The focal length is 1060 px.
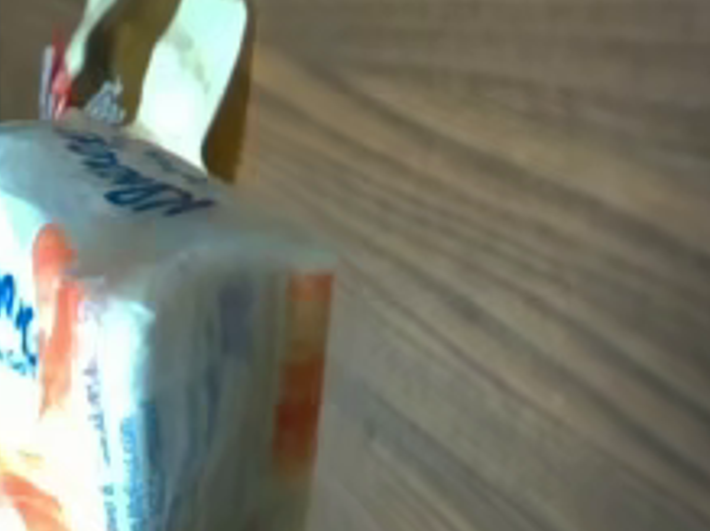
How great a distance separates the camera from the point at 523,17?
0.631ft

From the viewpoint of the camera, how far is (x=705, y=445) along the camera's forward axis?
0.165m

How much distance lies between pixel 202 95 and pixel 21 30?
0.857 ft

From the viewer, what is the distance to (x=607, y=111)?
17.7cm

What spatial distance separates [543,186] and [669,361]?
0.038 m

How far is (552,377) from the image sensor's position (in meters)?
0.192

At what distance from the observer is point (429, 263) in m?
0.221

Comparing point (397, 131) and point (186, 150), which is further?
point (186, 150)

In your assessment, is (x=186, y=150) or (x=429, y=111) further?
(x=186, y=150)

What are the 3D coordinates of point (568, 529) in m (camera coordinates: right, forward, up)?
(0.035, 0.190, -0.045)

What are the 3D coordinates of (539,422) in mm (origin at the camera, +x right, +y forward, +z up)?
(31, 195, -28)

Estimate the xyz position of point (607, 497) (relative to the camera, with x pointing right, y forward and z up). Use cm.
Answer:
(4.0, 18.2, -3.8)

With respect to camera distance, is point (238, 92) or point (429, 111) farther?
point (238, 92)

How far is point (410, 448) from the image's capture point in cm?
23.1

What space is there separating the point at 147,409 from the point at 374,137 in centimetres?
15.7

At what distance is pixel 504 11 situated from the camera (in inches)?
7.74

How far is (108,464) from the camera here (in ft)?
0.279

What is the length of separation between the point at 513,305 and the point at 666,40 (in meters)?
0.055

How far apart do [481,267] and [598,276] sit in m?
0.030

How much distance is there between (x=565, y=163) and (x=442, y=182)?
0.114ft

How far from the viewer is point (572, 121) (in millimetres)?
184
